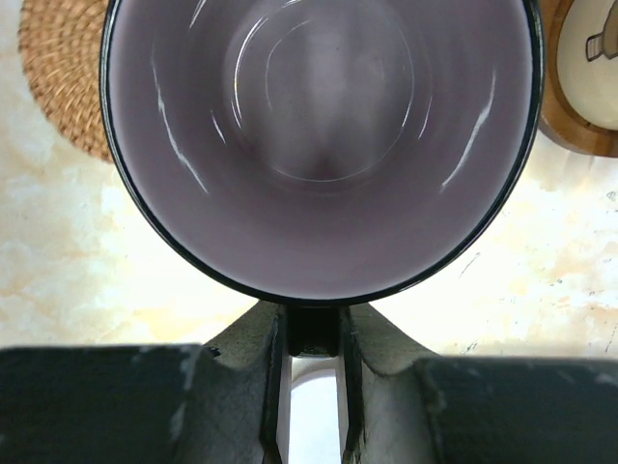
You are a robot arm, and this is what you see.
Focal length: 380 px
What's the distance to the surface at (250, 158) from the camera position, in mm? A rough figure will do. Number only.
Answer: 144
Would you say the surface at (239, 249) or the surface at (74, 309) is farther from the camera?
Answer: surface at (74, 309)
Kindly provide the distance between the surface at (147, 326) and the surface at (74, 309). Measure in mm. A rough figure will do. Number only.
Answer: 45
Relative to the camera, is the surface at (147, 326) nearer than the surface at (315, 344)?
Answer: nope
